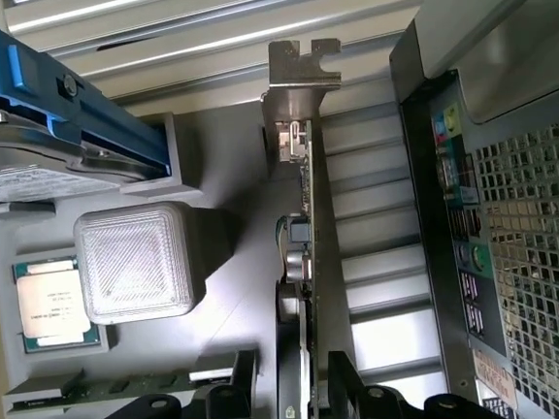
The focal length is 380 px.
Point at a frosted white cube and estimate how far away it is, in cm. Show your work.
Pixel: (140, 264)
Edges: (151, 204), (166, 317)
Apparent size = √((166 − 151)² + (317 − 204)²) = 114 px
Physical size ≈ 2.7 cm
Depth = focal length × physical size ÷ apparent size = 380 × 2.7 ÷ 114 = 9.0 cm
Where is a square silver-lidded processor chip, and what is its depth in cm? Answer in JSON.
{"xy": [51, 307], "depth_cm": 22.2}
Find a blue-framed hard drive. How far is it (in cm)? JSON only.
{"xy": [41, 129], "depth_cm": 10.7}
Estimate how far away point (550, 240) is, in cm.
13.2
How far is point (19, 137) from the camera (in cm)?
10.4
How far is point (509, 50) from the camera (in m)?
0.15
